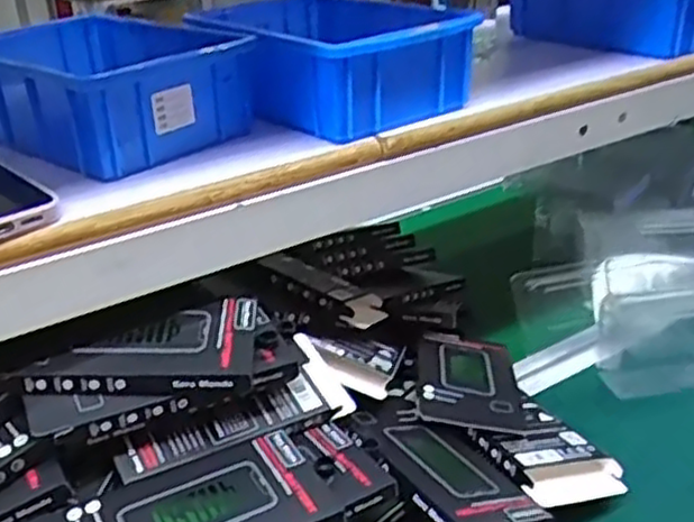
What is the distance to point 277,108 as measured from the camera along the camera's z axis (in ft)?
1.781

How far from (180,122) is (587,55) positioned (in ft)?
1.432

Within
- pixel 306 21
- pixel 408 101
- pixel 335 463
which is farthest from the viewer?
pixel 306 21

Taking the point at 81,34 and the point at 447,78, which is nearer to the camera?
the point at 447,78

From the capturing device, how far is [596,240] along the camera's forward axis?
0.797 meters

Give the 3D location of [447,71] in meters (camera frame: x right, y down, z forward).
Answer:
(0.069, -0.131, 0.555)

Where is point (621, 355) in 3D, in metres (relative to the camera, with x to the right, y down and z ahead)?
(0.219, 0.075, 0.641)

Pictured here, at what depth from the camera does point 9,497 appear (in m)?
0.417

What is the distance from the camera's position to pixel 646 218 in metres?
0.748

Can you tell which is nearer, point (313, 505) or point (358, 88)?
point (313, 505)

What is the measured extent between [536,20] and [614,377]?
35.5 cm

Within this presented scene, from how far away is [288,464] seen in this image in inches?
17.62

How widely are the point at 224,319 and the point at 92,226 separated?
0.322 ft

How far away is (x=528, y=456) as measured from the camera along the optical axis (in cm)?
53.3

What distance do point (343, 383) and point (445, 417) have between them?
2.97 inches

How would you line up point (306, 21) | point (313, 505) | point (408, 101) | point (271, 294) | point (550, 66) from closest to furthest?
point (313, 505)
point (408, 101)
point (271, 294)
point (306, 21)
point (550, 66)

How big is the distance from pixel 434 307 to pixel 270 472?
0.977 ft

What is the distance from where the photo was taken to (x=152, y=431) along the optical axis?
0.462 meters

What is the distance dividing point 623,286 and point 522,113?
226 millimetres

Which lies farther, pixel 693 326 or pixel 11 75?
pixel 693 326

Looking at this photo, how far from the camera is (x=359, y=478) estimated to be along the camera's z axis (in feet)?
1.494

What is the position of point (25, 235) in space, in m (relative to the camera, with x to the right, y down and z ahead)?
(-0.167, -0.013, 0.410)

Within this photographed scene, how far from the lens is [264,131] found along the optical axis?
1.759 ft
